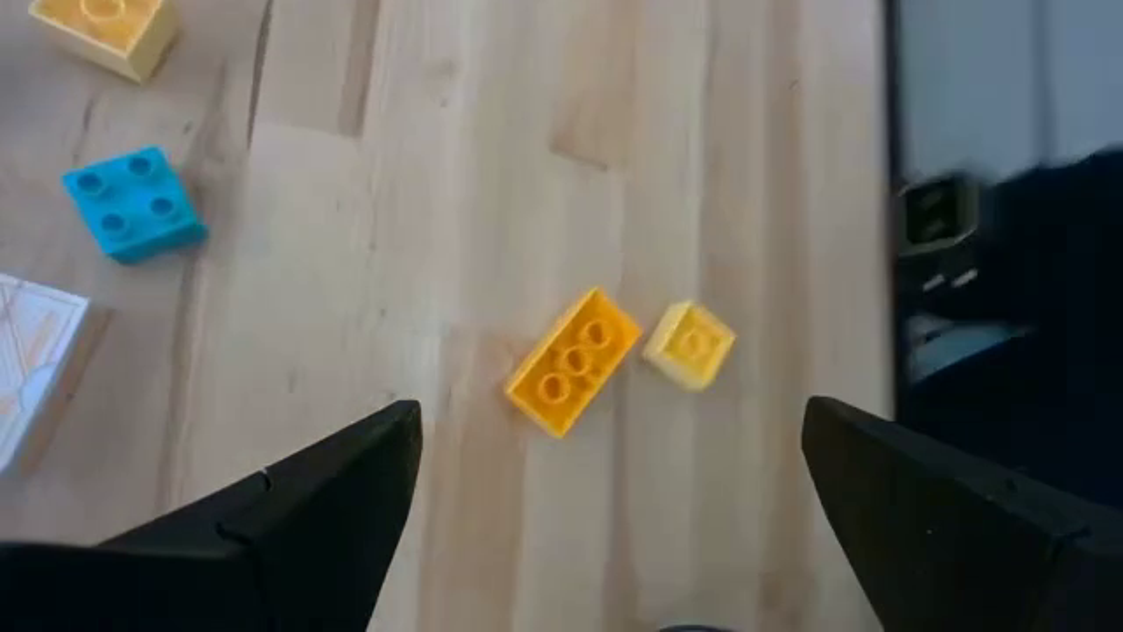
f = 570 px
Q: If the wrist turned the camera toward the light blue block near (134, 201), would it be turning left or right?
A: Left.
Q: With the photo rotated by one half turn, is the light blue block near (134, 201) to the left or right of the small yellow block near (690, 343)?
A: Right.
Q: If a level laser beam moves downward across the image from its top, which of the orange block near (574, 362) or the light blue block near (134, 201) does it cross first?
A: The light blue block.
